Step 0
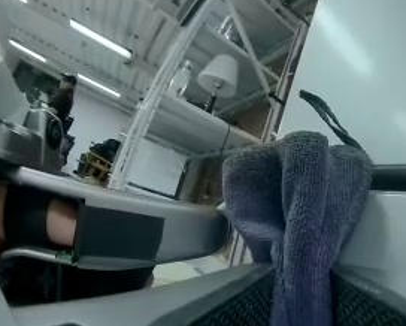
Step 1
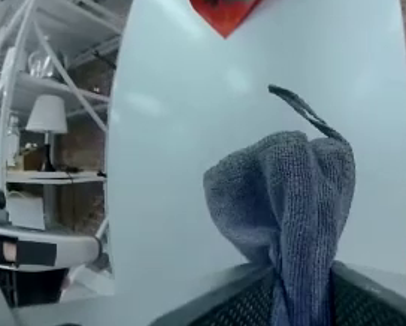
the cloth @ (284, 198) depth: 9 centimetres.
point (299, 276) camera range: 8 centimetres.
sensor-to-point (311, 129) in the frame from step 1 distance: 25 centimetres.
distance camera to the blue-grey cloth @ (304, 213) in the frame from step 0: 9 centimetres.
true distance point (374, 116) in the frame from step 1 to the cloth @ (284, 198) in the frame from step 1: 22 centimetres.
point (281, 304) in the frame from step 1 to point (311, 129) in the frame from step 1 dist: 22 centimetres.
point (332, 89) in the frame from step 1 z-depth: 24 centimetres.
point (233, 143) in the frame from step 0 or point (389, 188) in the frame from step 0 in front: Point (389, 188) in the frame from step 0.
